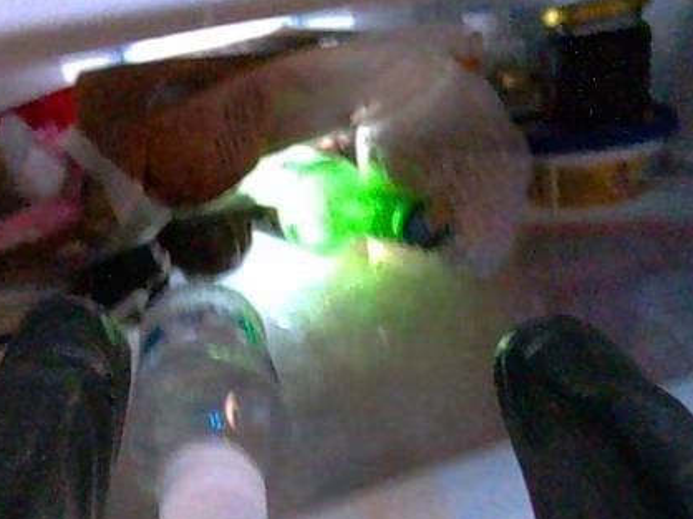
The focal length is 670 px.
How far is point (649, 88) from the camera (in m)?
0.444
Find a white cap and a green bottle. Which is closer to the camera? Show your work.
White cap: pixel (213, 499), depth ~ 18.8 cm
Green bottle: pixel (330, 204), depth ~ 43.6 cm
Compare the depths: 18.8 < 43.6
Closer to the camera: white cap
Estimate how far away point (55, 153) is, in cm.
34.6
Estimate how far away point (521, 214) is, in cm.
40.6
